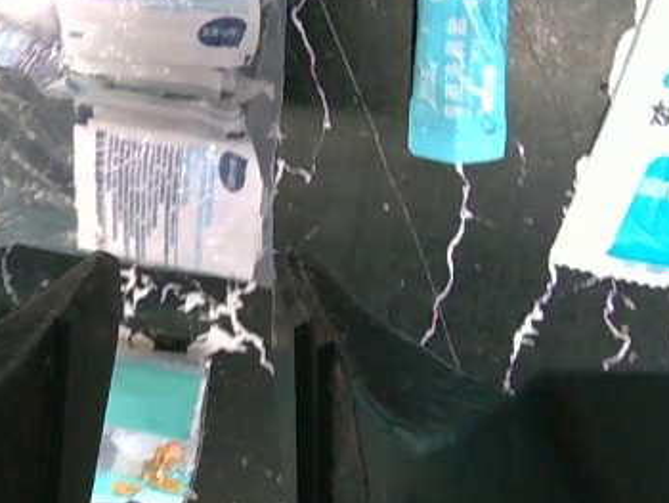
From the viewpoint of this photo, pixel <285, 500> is 0.274m away.
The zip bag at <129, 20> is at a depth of 0.172m.
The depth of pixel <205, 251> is 0.200m.
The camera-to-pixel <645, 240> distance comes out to 0.204m.
